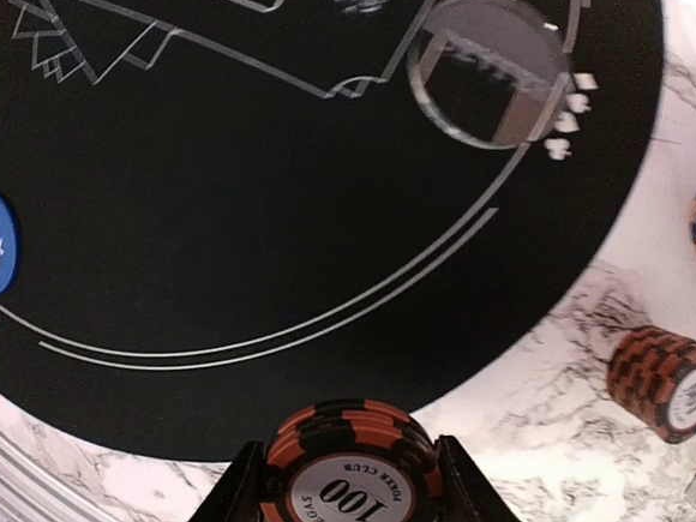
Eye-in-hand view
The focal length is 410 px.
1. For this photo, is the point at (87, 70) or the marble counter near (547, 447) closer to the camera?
The point at (87, 70)
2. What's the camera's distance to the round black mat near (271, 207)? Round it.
About 14 centimetres
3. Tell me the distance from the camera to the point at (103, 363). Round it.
About 15 centimetres
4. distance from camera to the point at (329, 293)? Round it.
About 15 centimetres
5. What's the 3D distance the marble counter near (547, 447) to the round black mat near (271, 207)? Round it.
About 15 centimetres
